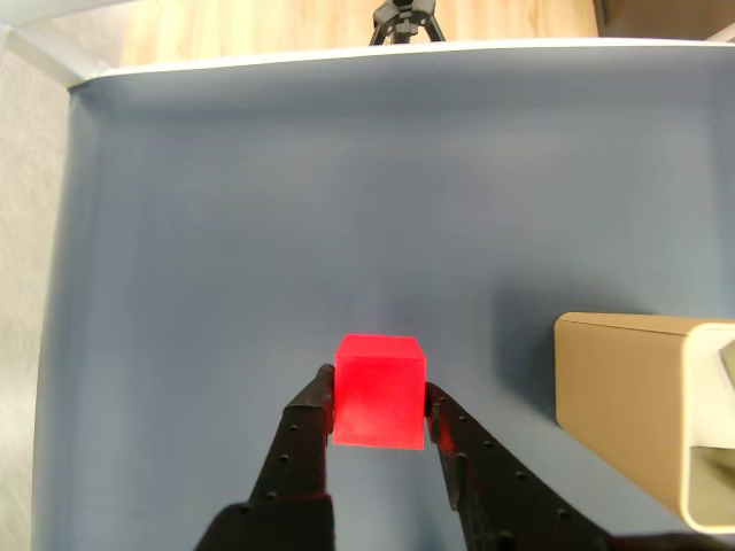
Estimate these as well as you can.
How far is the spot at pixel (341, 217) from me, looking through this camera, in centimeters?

Maybe 21.0 cm.

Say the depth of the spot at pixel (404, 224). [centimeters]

Looks like 20.7 cm.

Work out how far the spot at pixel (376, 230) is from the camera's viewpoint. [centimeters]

Maybe 20.8 cm.

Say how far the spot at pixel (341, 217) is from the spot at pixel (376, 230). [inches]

The distance is about 1.1 in.

